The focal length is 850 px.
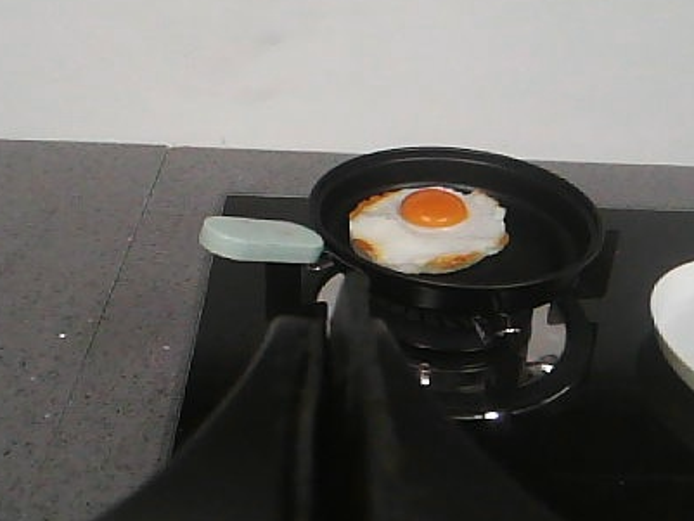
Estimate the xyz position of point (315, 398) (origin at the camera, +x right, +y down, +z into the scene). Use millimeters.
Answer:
(-4, 17, 105)

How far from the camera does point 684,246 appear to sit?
2.119 feet

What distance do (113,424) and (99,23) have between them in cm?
39.0

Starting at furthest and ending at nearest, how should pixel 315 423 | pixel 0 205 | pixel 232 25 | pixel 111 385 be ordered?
pixel 232 25, pixel 0 205, pixel 111 385, pixel 315 423

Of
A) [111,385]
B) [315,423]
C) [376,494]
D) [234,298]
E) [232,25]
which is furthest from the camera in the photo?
[232,25]

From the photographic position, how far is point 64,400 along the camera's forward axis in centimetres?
46.7

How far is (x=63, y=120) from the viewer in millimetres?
752

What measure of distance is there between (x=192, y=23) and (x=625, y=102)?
0.39 meters

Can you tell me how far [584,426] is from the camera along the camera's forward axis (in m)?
0.47

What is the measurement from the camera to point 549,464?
0.44m

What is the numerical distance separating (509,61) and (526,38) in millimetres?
24

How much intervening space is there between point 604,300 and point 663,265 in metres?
0.08

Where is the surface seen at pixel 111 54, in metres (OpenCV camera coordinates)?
(-0.203, -0.178, 0.720)

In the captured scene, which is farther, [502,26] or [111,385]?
[502,26]

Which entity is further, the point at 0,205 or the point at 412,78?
the point at 412,78

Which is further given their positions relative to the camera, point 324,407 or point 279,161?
point 279,161

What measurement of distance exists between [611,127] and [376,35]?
235 millimetres

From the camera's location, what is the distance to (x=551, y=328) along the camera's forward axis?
0.53m

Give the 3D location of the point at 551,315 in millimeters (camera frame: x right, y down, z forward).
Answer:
(127, 34, 537)

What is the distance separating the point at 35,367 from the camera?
49.0 cm

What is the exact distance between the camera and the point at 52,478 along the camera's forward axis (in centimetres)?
42.0

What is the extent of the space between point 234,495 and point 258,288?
0.49 m

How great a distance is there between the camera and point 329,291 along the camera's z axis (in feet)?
1.64
